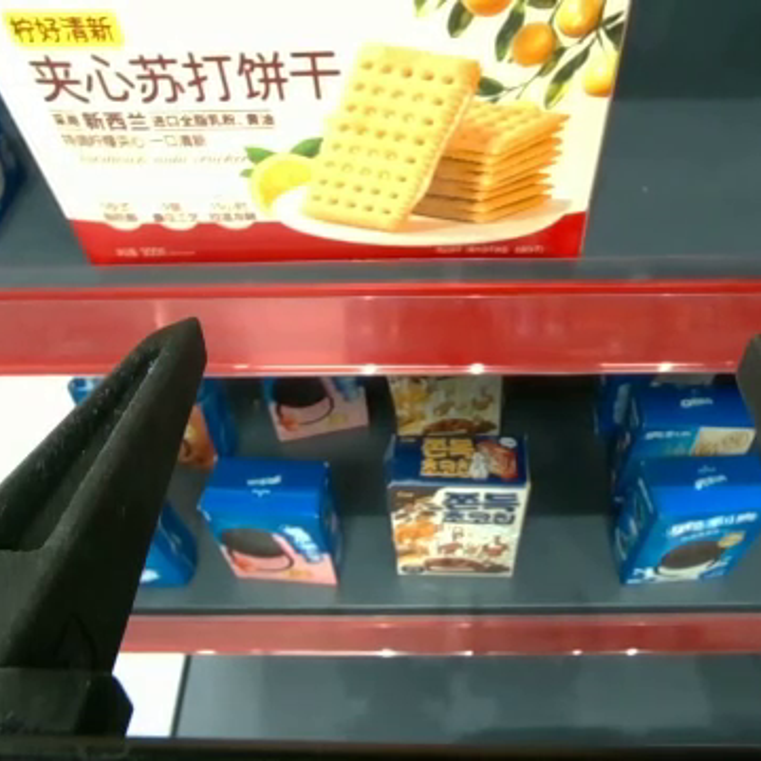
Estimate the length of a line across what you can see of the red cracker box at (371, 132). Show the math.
True span ≈ 20.3 cm
Opposite edges: (22, 132), (603, 132)
Apparent span = 603 − 22 = 581 px
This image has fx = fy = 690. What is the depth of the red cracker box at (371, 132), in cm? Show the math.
Depth = focal length × true span ÷ apparent span = 690 × 20.3 ÷ 581 = 24.1 cm
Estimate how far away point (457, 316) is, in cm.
29.0
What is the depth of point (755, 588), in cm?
62.1
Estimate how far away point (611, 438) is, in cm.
68.4
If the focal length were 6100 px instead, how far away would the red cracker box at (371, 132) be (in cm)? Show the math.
Depth = focal length × true span ÷ apparent span = 6100 × 20.3 ÷ 581 = 213.1 cm
